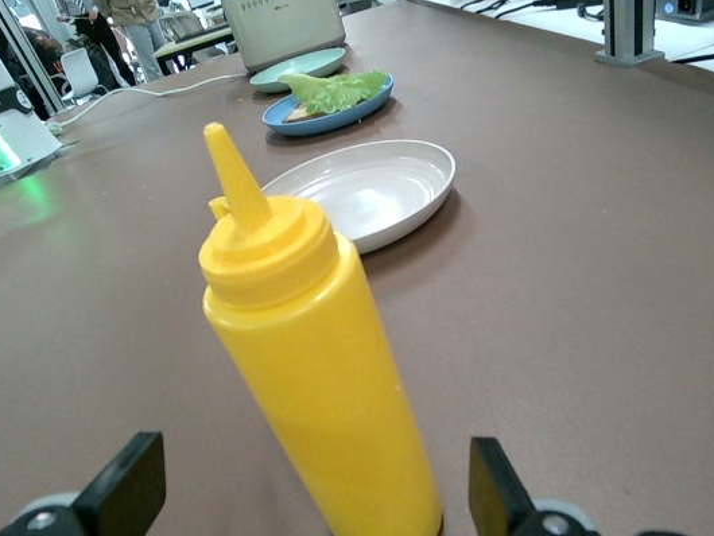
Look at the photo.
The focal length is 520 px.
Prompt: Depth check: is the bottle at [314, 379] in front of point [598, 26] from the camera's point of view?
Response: yes

